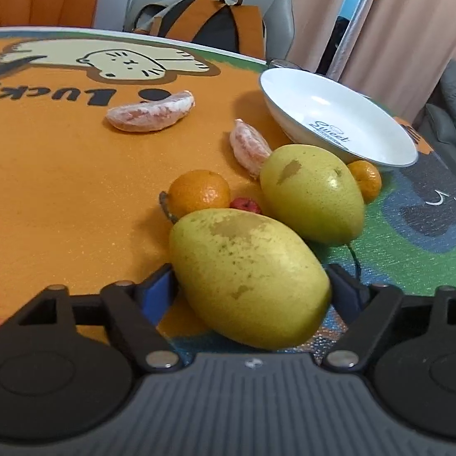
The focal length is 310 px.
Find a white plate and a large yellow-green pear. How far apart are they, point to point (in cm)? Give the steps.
White plate: at (316, 110), depth ≈ 38.6 cm
Large yellow-green pear: at (247, 273), depth ≈ 11.7 cm
Gap across the image ≈ 16.4 cm
Depth gap = 38.6 − 11.7 = 26.9 cm
Distance = √(gap across the image² + depth gap²) = √(16.4² + 26.9²) = 31.5 cm
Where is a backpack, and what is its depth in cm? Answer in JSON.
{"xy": [219, 24], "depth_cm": 68.9}
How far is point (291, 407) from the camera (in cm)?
4.6
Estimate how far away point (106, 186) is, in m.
0.198
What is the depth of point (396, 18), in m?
1.392
